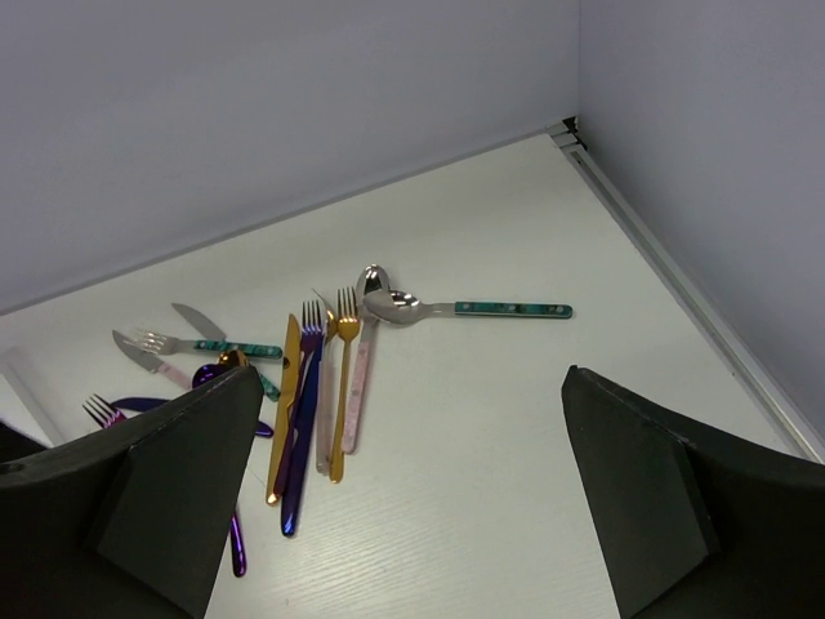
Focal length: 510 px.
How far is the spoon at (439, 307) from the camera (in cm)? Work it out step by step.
Actual size ≈ 20.6 cm
Opposite edges: (366, 307), (571, 307)
Size in pixels = 571 - 366 = 205 px
Distance = focal length * actual size / size in pixels = 510 * 20.6 / 205 = 51.2 cm
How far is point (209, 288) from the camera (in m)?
0.642
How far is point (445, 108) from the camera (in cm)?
65.3
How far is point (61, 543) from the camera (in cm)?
6.7
